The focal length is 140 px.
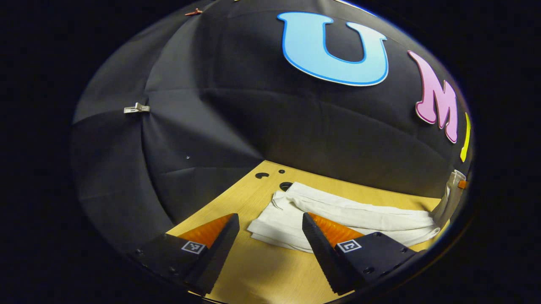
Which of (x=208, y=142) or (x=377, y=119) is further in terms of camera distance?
(x=208, y=142)

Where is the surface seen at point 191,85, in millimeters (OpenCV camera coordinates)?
(-289, -285, 372)

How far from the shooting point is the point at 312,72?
0.258 metres

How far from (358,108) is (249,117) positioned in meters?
0.330

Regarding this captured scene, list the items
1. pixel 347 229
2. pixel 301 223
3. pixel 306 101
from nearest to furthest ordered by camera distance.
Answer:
pixel 347 229 → pixel 301 223 → pixel 306 101

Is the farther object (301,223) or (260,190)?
(260,190)

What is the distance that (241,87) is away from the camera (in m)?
0.362

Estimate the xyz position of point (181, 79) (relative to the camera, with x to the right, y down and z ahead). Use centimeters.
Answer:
(-33.3, -31.8, 34.6)

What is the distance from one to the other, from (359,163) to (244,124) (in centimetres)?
41.0

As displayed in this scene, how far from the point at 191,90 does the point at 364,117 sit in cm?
56.3

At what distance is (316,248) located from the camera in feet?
0.280

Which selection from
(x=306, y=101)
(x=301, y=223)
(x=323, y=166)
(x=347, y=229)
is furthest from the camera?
(x=323, y=166)

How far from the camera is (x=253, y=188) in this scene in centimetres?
36.3

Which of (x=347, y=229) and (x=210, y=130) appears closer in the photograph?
(x=347, y=229)

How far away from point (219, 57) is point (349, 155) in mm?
556

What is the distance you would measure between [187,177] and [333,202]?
52.3cm

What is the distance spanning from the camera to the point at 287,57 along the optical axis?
0.257m

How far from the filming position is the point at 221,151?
49.9 cm

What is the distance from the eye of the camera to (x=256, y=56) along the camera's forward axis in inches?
11.25

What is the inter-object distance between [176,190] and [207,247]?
50.8 cm

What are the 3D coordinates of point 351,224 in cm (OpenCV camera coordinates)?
(18.1, 17.8, 22.4)

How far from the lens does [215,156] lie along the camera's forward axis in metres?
0.499

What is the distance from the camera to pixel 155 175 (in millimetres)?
395
